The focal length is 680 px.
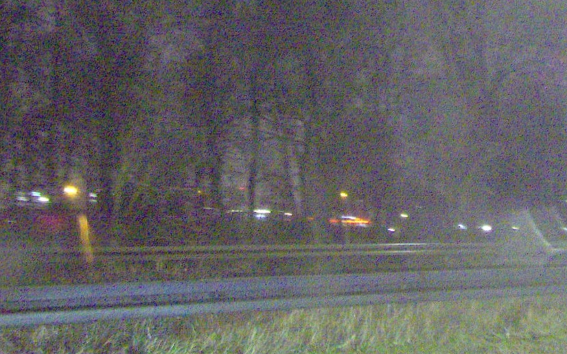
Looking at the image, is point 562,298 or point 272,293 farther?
point 562,298

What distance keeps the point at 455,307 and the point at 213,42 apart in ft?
56.1

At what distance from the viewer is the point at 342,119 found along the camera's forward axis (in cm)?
2363

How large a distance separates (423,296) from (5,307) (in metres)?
3.89

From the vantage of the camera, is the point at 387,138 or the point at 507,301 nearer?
the point at 507,301

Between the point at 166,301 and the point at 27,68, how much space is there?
3802 cm

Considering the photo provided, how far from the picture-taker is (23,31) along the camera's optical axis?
38.5m

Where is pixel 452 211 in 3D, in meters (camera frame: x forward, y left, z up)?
(23.13, -5.96, -1.17)

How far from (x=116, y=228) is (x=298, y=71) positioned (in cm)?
866

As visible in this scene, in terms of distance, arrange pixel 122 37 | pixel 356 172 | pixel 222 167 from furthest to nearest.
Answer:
pixel 356 172 > pixel 222 167 > pixel 122 37

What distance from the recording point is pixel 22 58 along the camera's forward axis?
3889 centimetres

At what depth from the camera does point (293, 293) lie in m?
6.32

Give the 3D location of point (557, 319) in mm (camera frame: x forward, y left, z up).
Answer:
(7444, -3164, -1587)

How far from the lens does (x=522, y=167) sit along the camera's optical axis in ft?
79.9

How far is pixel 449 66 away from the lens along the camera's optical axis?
70.0 ft

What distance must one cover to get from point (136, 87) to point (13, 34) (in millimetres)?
18230

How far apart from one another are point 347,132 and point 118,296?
61.5 ft

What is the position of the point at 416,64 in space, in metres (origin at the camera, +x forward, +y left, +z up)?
(22.59, -4.52, 3.67)

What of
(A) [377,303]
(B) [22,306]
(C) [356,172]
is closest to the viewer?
(B) [22,306]

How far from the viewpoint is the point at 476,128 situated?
2258 cm

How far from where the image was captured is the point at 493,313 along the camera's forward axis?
7.27 m

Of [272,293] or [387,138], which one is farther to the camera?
[387,138]

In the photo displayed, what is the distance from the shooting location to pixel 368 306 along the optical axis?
7392 mm
